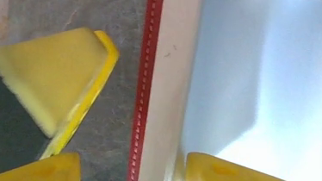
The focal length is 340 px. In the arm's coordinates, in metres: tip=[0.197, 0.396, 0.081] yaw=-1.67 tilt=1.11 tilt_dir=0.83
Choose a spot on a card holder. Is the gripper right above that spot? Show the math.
Card holder: pixel (258, 62)
Where the gripper would land: (146, 166)
Offset right in the image ≈ 0.016 m
Offset up in the image ≈ 0.030 m
Image right, in the arm's axes = (cos(yaw), sin(yaw)) = (cos(-1.67), sin(-1.67)) = (-0.099, -0.995)
Image up, in the arm's axes = (-sin(yaw), cos(yaw)) = (0.995, -0.099)
Move = offset right × image right + offset up × image up = 0.016 × (-0.099, -0.995) + 0.030 × (0.995, -0.099) = (0.028, -0.019) m
Target = tip + move = (0.197, 0.396) + (0.028, -0.019) = (0.225, 0.377) m
Length of the move = √(0.028² + (-0.019)²) = 0.034 m
Lined up (within 0.02 m)? 0.034 ≥ 0.02, so no
